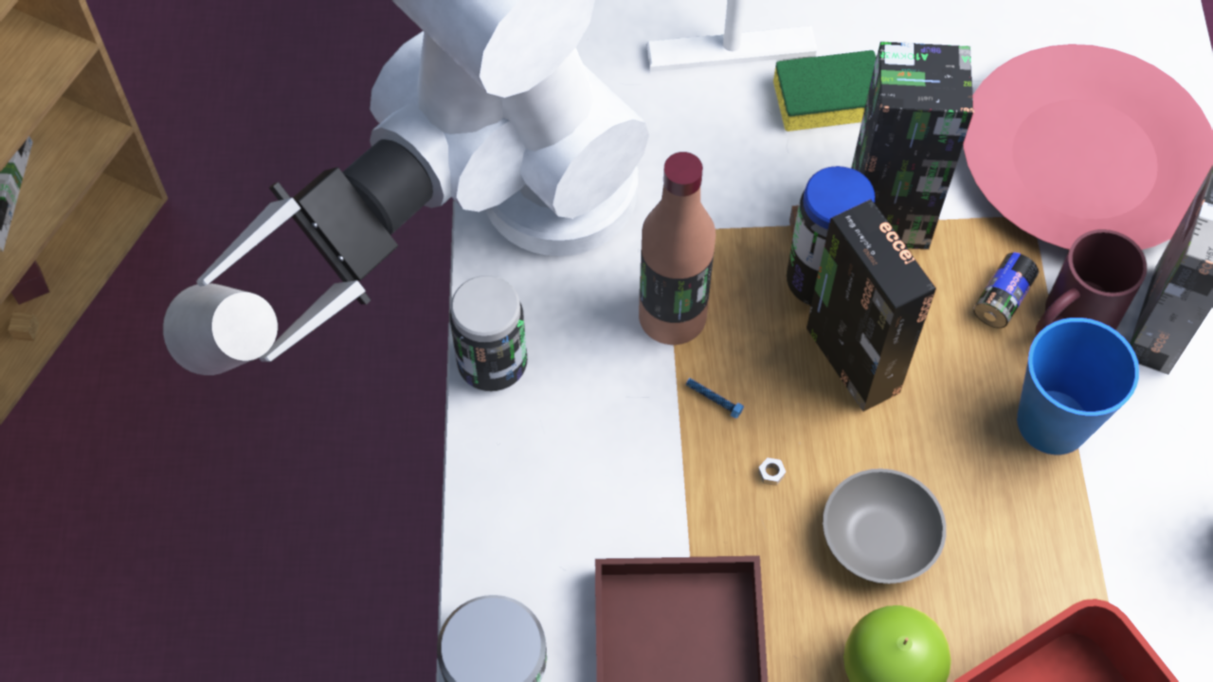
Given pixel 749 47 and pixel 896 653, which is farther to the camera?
pixel 749 47

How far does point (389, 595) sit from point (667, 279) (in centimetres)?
99.4

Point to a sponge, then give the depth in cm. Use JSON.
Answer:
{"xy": [823, 89], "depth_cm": 156.7}

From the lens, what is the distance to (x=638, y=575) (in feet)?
4.501

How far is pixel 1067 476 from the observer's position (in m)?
1.417

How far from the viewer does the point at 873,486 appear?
4.578 feet

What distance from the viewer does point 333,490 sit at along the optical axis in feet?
7.549

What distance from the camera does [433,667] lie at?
218.4 cm

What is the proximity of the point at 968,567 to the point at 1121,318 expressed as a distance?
0.864 ft

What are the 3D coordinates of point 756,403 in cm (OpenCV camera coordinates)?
(12.9, 5.4, 144.8)

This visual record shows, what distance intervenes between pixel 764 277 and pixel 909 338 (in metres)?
0.193

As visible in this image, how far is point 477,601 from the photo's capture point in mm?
1328

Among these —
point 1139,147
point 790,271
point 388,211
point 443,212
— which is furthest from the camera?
point 443,212

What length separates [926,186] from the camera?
1.431 metres

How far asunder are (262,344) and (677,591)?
0.384 meters

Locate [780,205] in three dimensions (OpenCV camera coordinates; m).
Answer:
(0.159, -0.124, 1.544)

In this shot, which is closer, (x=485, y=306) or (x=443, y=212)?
(x=485, y=306)

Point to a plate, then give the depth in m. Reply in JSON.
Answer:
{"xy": [1088, 144], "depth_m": 1.571}

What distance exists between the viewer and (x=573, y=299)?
1497 mm
